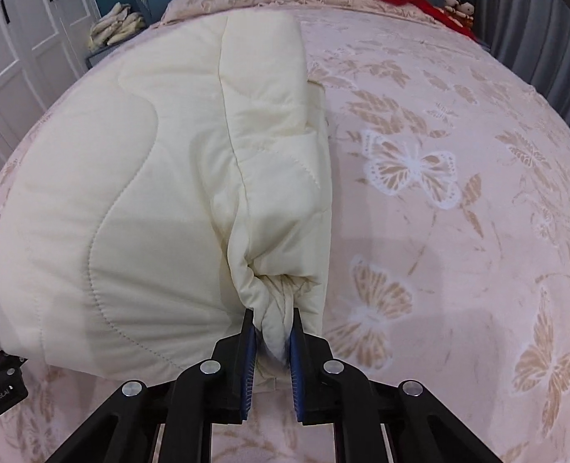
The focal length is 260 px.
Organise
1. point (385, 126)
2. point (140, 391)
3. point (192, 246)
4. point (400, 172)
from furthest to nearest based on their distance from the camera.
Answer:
point (385, 126), point (400, 172), point (192, 246), point (140, 391)

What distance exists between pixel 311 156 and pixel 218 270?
0.217 ft

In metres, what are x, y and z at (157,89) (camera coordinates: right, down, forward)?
(-0.071, -0.083, 0.118)

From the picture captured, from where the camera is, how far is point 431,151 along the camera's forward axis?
236 millimetres

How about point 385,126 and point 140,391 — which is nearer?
point 140,391

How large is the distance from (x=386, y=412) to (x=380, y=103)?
12.97 inches

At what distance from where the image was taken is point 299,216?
0.342 feet

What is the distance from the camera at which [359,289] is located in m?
0.160

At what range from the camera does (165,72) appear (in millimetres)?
125

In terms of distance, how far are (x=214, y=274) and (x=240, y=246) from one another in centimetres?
1.9

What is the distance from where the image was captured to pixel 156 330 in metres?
0.103

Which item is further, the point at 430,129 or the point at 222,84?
the point at 430,129

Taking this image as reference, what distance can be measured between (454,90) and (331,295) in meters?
0.451

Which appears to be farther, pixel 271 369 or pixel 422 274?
pixel 422 274

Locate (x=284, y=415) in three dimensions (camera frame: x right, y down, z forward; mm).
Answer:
(1, 104, 120)

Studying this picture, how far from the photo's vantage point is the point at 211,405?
5.9 centimetres

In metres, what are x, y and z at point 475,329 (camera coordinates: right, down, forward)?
(0.137, 0.065, 0.137)

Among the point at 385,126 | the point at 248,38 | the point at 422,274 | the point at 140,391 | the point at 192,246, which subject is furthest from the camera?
the point at 385,126

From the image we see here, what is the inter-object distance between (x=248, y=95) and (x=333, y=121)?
0.166m

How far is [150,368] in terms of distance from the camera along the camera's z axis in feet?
0.357

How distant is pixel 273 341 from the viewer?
106 mm

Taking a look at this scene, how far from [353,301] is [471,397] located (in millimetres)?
114

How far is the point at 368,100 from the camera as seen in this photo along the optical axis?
29.0cm
